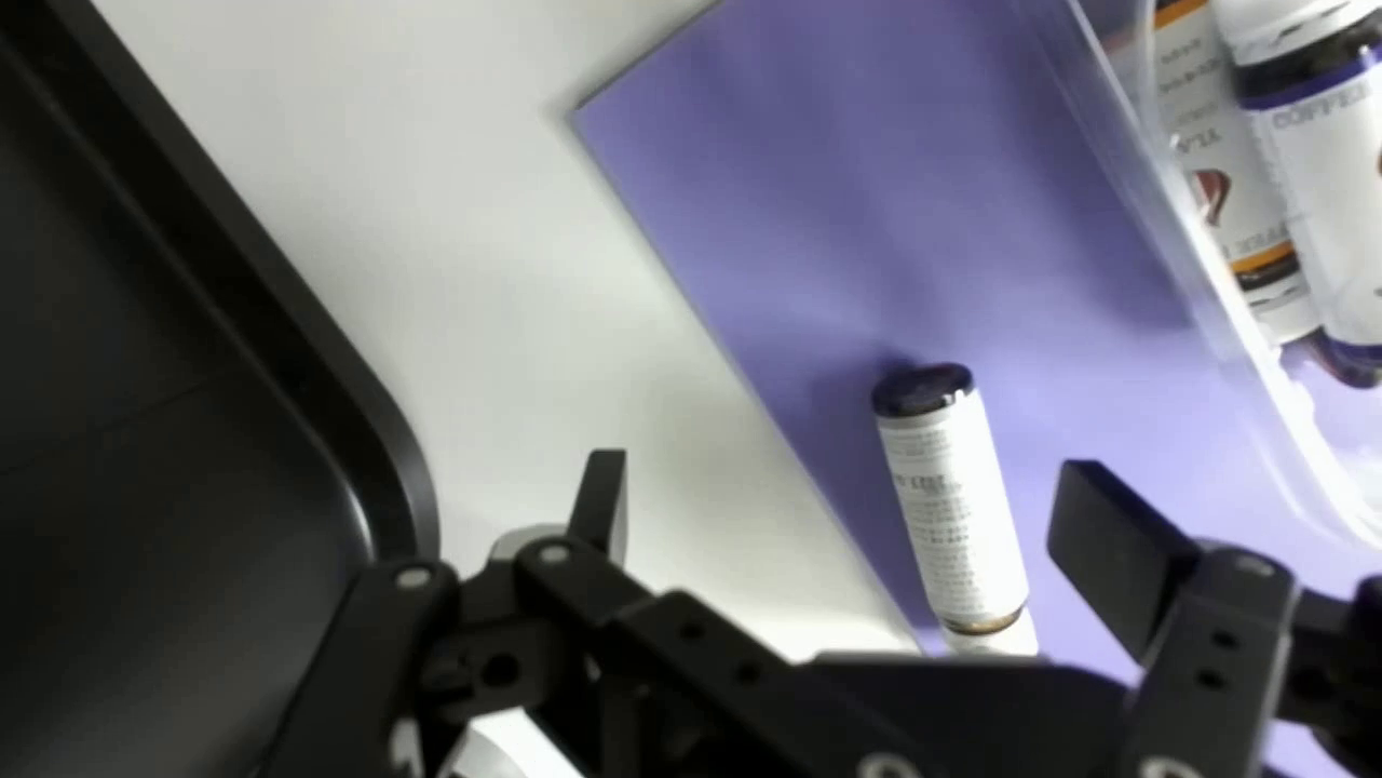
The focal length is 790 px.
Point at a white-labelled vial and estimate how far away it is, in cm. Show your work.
Position in the image: (956, 508)
Edge pixels: (917, 366), (988, 633)
Size in pixels = √((988 − 917)² + (633 − 366)²) = 276 px
Real size ≈ 6.6 cm
Depth = focal length × real size ÷ size in pixels = 790 × 6.6 ÷ 276 = 18.9 cm
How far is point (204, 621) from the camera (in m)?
0.158
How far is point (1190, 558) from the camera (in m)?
0.123
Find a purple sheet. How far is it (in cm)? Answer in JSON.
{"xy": [757, 195], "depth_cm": 18.2}
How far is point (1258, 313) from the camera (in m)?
0.164
